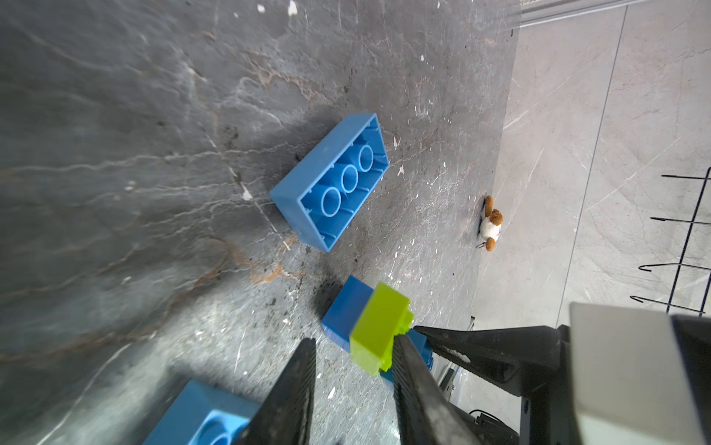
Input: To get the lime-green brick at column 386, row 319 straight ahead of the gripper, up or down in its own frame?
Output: down
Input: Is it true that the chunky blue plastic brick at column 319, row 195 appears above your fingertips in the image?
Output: yes
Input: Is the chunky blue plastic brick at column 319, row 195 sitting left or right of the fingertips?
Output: left
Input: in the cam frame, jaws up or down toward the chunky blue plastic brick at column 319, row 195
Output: up
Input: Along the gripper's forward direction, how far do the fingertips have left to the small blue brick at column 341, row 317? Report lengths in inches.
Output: 1.8
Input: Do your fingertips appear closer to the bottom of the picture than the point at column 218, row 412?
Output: no
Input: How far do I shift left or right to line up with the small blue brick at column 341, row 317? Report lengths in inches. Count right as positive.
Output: -0.3
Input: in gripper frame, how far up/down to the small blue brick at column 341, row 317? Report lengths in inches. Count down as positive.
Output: 1.3
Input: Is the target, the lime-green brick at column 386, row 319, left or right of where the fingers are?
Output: right
